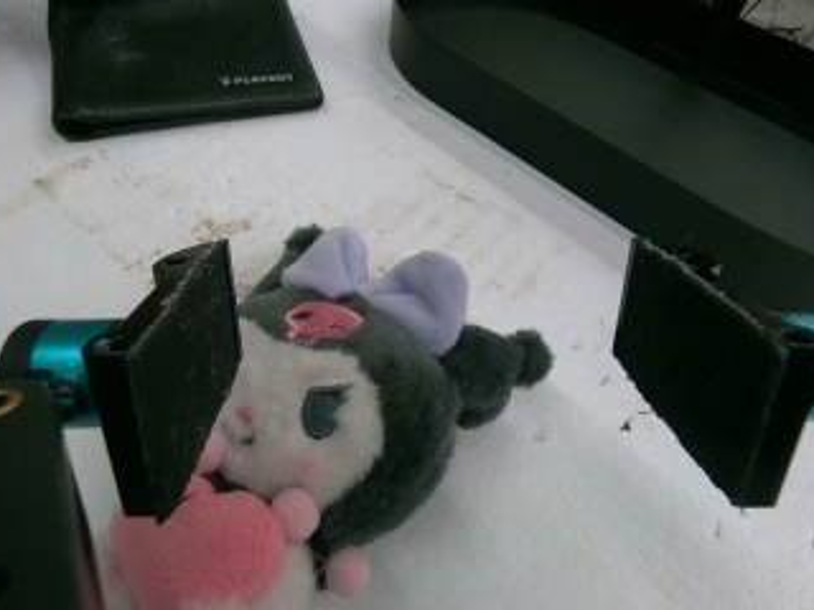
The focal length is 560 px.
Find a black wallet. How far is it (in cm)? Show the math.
Pixel: (161, 62)
Opposite edges: (54, 69), (311, 69)
Apparent size = 311 − 54 = 257 px
Actual size ≈ 11.4 cm
Distance = focal length × actual size ÷ apparent size = 560 × 11.4 ÷ 257 = 24.8 cm
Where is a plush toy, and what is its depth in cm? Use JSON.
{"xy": [370, 372], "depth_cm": 11.6}
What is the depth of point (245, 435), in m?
0.113
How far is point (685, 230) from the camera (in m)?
0.211
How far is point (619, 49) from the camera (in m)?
0.324
